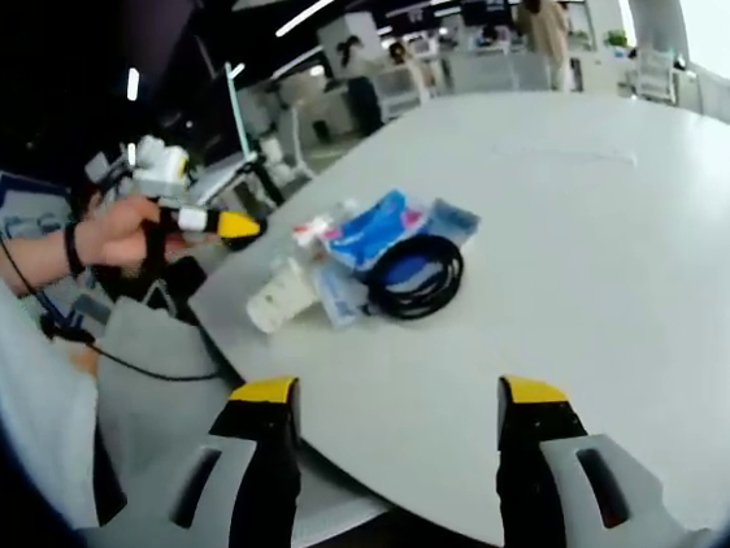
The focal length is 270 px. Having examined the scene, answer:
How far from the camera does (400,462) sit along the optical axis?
0.180 metres

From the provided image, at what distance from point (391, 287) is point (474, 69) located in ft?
3.737

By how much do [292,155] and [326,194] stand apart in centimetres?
114.0

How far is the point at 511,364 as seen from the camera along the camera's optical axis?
20.0 centimetres

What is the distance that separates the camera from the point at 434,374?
0.225 metres

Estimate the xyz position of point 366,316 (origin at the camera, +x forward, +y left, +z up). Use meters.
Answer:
(0.293, -0.002, -0.045)

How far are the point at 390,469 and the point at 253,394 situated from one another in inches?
6.03

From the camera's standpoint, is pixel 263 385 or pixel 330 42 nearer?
pixel 263 385

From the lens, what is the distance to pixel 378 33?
8.644 feet

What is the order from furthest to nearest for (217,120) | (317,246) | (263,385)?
1. (217,120)
2. (317,246)
3. (263,385)

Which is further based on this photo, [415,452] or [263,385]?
[415,452]

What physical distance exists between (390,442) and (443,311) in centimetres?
13.8

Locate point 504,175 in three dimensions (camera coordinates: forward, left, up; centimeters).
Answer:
(39.0, -22.6, 15.9)

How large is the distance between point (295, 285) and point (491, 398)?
0.230 metres

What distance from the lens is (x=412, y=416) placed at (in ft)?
0.674

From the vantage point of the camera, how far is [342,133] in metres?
3.859

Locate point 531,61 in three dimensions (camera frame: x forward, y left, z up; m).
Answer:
(0.707, -0.652, 0.851)

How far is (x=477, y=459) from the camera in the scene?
0.159 metres

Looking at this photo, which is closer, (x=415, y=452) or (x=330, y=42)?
(x=415, y=452)

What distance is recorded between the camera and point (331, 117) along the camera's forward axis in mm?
3749

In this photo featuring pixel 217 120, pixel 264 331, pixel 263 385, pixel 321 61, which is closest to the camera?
pixel 263 385

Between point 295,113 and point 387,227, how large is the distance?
4.439 feet

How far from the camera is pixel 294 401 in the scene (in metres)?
0.091
